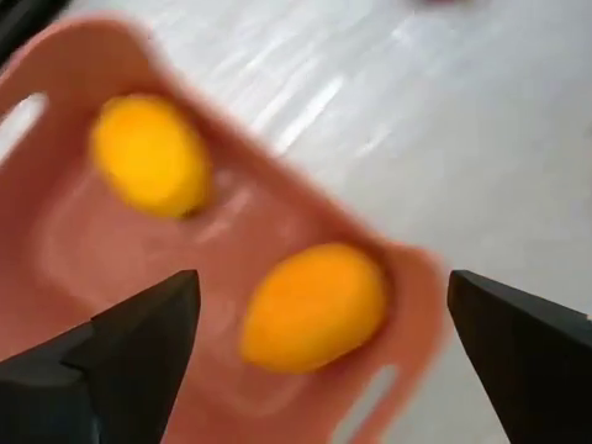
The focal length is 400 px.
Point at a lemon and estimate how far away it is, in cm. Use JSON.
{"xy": [315, 315], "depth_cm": 18.4}
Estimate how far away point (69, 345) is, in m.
0.067
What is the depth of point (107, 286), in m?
0.223
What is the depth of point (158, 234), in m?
0.227
